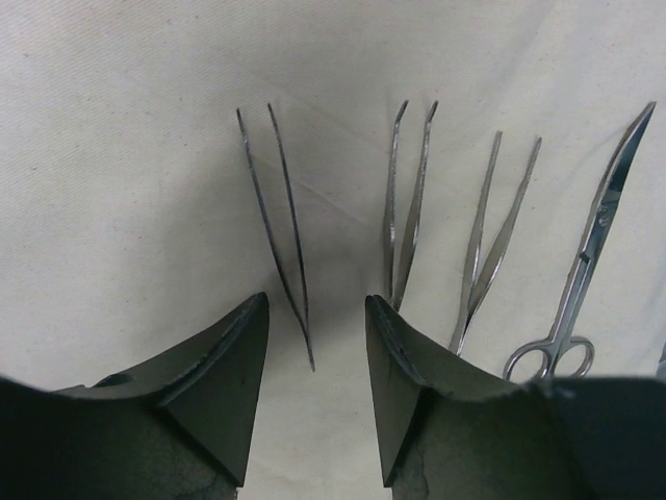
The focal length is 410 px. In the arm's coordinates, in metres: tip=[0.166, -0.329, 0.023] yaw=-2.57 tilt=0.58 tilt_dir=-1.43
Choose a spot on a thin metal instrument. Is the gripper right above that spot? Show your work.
Thin metal instrument: pixel (304, 318)
Going straight down, the gripper lands at: (314, 297)
Error right in the picture ≈ -0.004 m
Error up in the picture ≈ -0.008 m
Picture right, in the arm's axes = (cos(yaw), sin(yaw)) = (cos(-2.57), sin(-2.57)) = (-0.841, -0.541)
Picture up, in the arm's axes = (-sin(yaw), cos(yaw)) = (0.541, -0.841)
Move = error right × picture right + error up × picture up = -0.004 × (-0.841, -0.541) + (-0.008) × (0.541, -0.841) = (-0.001, 0.009) m
Target = tip + move = (0.166, -0.329) + (-0.001, 0.009) = (0.165, -0.320) m
Distance to move = √((-0.001)² + 0.009²) = 0.009 m
Lined up (within 0.02 m)? 0.009 < 0.02, so yes
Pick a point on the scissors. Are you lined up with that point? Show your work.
Scissors: pixel (558, 343)
Going straight down, the gripper lands at: (314, 297)
Error right in the picture ≈ 0.119 m
Error up in the picture ≈ -0.039 m
Picture right, in the arm's axes = (cos(yaw), sin(yaw)) = (cos(-2.57), sin(-2.57)) = (-0.841, -0.541)
Picture up, in the arm's axes = (-sin(yaw), cos(yaw)) = (0.541, -0.841)
Move = error right × picture right + error up × picture up = 0.119 × (-0.841, -0.541) + (-0.039) × (0.541, -0.841) = (-0.121, -0.032) m
Target = tip + move = (0.166, -0.329) + (-0.121, -0.032) = (0.045, -0.361) m
Distance to move = √((-0.121)² + (-0.032)²) = 0.125 m
Lined up (within 0.02 m)? 0.125 ≥ 0.02, so no
